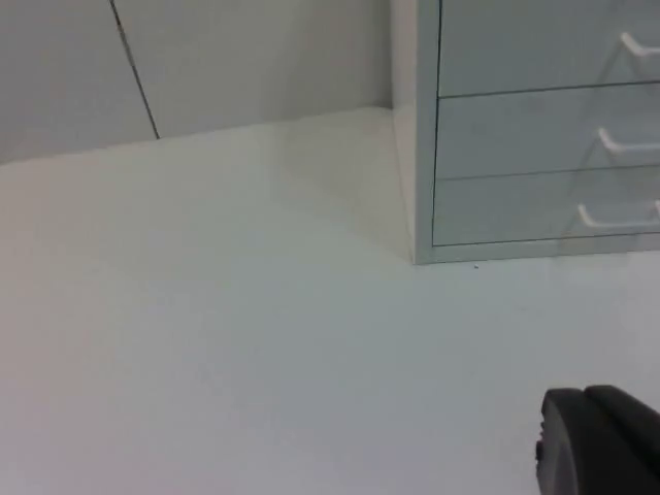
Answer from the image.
Give an estimate of the distance between the spot at (290, 157) and the wall near (205, 63). In inches, please. Answer: approximately 5.5 inches
How far does the spot at (477, 226) sit from the spot at (508, 117)? In inches, please. Answer: approximately 4.3 inches
Quick one: depth of the wall near (205, 63)? In inches, please. Answer: approximately 28.0 inches
Estimate the camera's range to the spot at (305, 198). In inches, please. Answer: approximately 26.2 inches
What depth would a depth sensor at the camera report for the spot at (508, 117)? In inches, please. Answer: approximately 18.8 inches
Which is the more faraway one, the spot at (299, 62) or the spot at (348, 461)? Answer: the spot at (299, 62)
